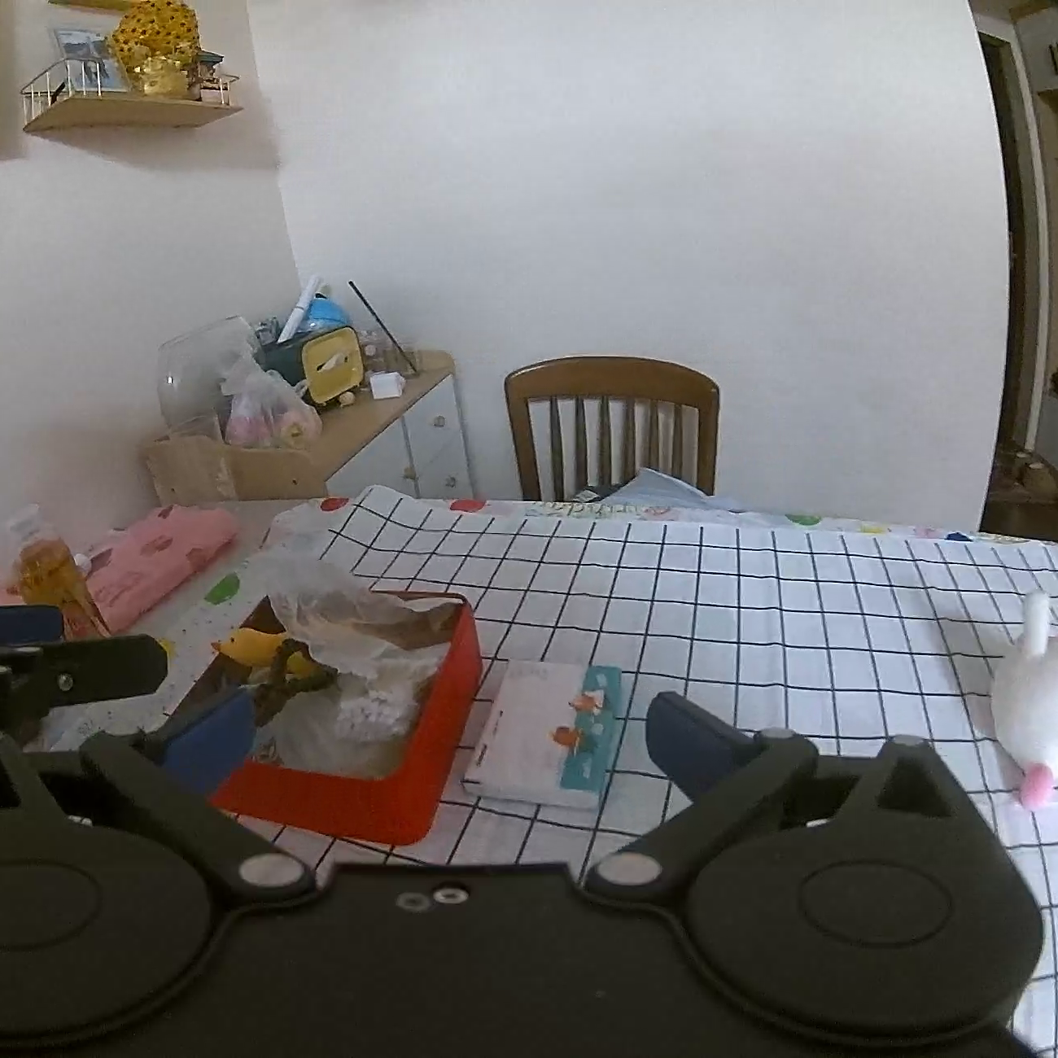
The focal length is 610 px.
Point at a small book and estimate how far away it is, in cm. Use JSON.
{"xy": [548, 736], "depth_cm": 36.9}
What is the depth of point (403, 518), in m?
0.699
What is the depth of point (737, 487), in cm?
124.1
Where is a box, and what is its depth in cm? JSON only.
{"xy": [391, 810], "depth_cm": 32.0}
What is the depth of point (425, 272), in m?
1.218
